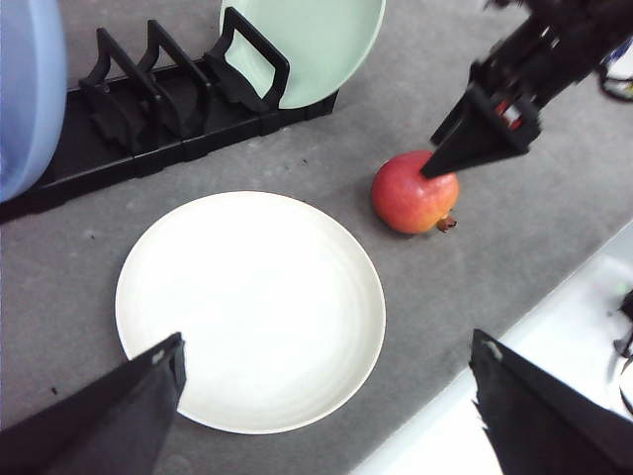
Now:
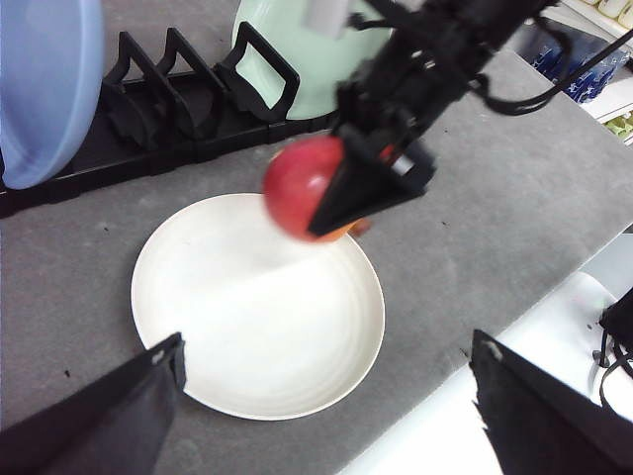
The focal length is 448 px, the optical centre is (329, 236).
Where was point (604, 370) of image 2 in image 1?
[625, 361]
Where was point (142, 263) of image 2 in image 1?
[128, 271]
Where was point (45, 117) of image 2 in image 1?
[20, 125]
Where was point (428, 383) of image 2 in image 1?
[434, 383]
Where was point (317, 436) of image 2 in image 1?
[316, 446]
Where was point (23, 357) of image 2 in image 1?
[9, 376]
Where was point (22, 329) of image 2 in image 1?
[7, 346]
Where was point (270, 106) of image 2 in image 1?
[261, 96]
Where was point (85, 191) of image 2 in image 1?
[70, 198]
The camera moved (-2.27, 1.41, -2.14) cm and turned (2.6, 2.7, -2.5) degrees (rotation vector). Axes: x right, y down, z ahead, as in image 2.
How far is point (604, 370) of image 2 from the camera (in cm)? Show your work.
In image 1: (625, 361)
Lens distortion: small
Without the rotation = (625, 361) rotated by (-2.6, -2.7, 2.5) degrees = (593, 391)
Parallax in y = 391 − 370 = 21 px
Pixels from centre = 391 − 236 = 155 px
Depth = (focal length × move down − pixels from centre × move ahead) / parallax = (448 × 1.41 − 155 × (-2.14)) / 21 = (631.68 − (-331.7)) / 21 = 963.38 / 21 = 45.9 cm
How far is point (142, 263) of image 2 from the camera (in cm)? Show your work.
In image 1: (128, 271)
Lens distortion: small
Without the rotation = (128, 271) rotated by (-2.6, -2.7, 2.5) degrees = (99, 283)
Parallax in x = 99 − 142 = -43 px
Pixels from centre = 99 − 329 = -230 px
Depth = (focal length × move right − pixels from centre × move ahead) / parallax = (448 × (-2.27) − (-230) × (-2.14)) / (-43) = (-1016.96 − 492.2) / (-43) = -1509.16 / (-43) = 35.1 cm
